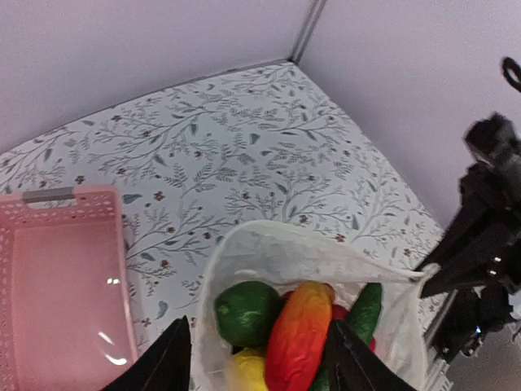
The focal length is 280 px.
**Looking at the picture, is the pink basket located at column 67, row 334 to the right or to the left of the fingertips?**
left

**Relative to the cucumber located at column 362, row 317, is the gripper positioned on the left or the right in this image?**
left

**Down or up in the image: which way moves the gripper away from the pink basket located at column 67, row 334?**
up

